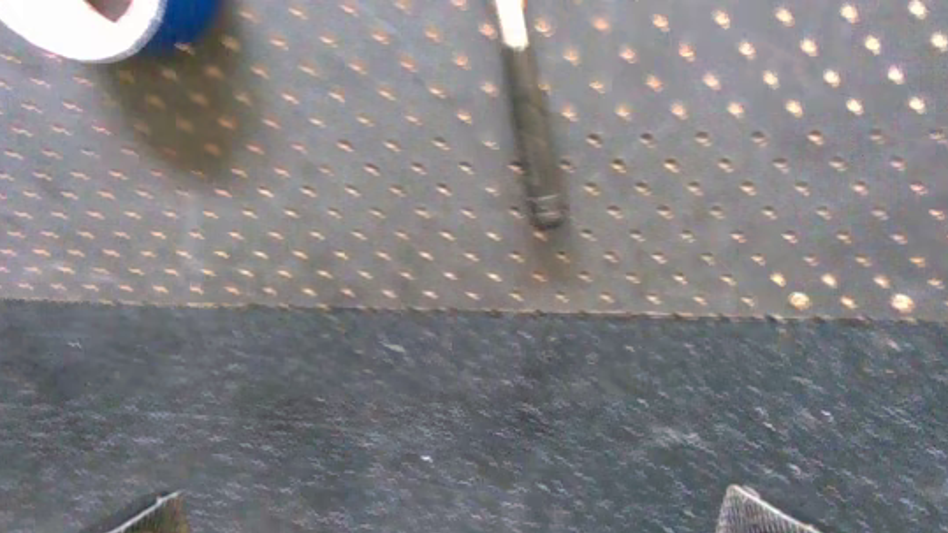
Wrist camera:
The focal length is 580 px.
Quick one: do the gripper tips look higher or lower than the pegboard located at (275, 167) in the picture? The gripper tips are lower in the picture.
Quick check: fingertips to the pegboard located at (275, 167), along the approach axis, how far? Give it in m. About 0.246 m.
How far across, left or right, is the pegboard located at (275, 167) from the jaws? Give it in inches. It comes to 4.1 in left.
